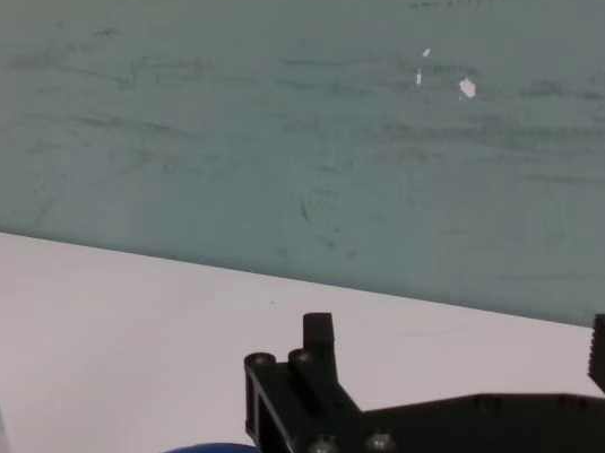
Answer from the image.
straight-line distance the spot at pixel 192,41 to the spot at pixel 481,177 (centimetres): 19.8
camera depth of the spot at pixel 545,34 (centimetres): 32.4
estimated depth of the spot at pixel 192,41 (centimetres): 43.0
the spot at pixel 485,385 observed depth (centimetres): 31.7
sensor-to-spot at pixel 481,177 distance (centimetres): 36.4
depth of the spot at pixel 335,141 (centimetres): 40.2
